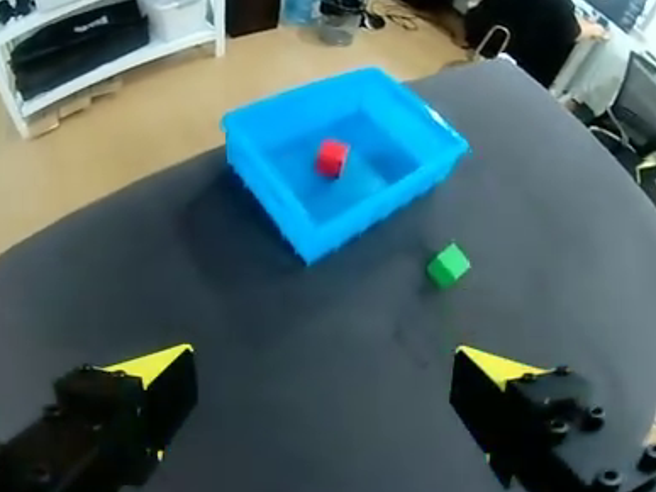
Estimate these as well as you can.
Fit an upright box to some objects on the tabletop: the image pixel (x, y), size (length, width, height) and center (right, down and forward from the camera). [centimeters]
1. green cube: [448, 267], [3.3, 3.1, 2.8], [12.2, 2.5, 35.6] cm
2. blue plastic bin: [402, 148], [23.9, 18.3, 7.2], [2.4, -10.1, 38.3] cm

